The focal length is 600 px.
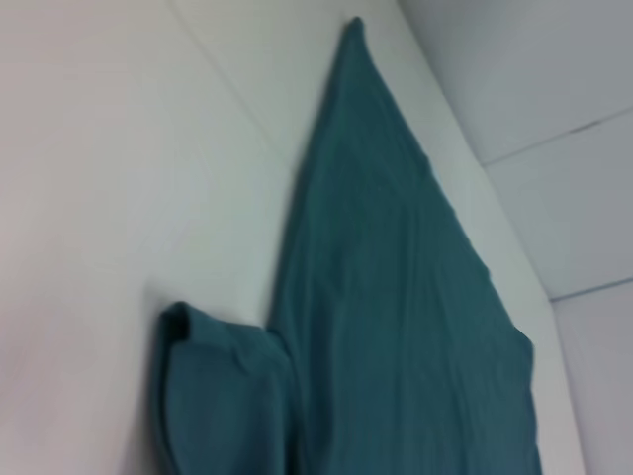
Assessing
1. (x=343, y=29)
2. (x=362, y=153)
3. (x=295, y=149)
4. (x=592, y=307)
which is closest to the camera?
(x=295, y=149)

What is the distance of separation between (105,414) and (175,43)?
0.208 m

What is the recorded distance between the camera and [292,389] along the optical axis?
1.022ft

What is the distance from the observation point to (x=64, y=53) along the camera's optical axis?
25.4cm

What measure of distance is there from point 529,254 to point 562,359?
0.201m

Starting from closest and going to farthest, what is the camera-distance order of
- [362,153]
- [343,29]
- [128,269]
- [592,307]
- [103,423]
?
[103,423]
[128,269]
[362,153]
[343,29]
[592,307]

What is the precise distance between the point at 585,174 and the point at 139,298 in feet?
3.163

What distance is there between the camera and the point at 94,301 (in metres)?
0.223

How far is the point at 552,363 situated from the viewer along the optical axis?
1.019m

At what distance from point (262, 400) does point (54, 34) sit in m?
0.184

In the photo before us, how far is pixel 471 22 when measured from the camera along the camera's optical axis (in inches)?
35.38

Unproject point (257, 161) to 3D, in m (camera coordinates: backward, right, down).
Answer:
(-0.369, -0.032, -0.049)

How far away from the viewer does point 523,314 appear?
3.107 ft

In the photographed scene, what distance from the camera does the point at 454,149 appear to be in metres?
0.908

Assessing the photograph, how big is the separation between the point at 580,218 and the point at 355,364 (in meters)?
0.846

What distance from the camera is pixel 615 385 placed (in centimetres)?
105.6

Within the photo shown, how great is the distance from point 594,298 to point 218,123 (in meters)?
1.053

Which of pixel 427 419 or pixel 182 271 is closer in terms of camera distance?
pixel 182 271

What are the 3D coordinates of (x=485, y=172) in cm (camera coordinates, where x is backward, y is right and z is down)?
(-105.5, 30.6, -12.0)

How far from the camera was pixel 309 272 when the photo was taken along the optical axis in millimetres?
368

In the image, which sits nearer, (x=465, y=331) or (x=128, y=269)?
(x=128, y=269)

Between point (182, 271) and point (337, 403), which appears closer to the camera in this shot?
point (182, 271)

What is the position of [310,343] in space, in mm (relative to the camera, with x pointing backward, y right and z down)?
(-337, 0, 57)
